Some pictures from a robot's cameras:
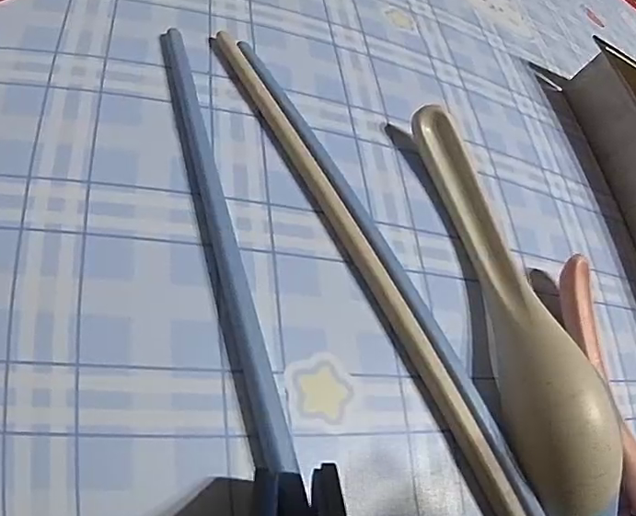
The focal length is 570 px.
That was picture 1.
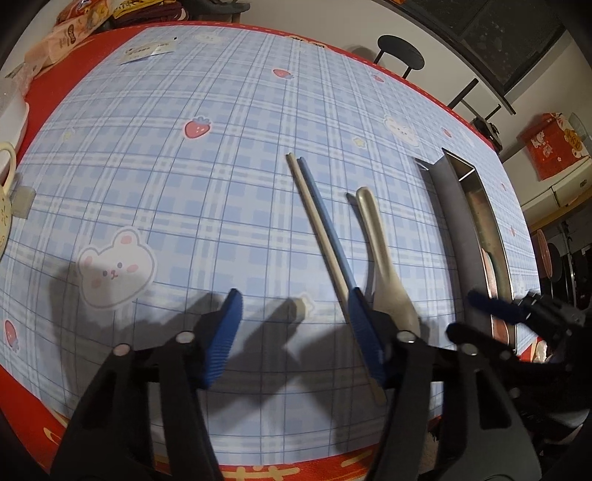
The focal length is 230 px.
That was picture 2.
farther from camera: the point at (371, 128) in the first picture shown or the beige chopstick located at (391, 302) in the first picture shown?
the point at (371, 128) in the first picture shown
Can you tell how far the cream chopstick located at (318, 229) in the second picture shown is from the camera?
176 mm
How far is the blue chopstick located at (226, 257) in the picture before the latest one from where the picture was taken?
145 mm
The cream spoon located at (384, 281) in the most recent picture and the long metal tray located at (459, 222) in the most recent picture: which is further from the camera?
the long metal tray
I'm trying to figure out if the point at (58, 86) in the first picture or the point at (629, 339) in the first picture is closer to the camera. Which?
the point at (58, 86) in the first picture
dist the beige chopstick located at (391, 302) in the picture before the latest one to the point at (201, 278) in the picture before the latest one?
54 mm
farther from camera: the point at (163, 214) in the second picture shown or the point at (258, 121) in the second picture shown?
the point at (258, 121) in the second picture shown
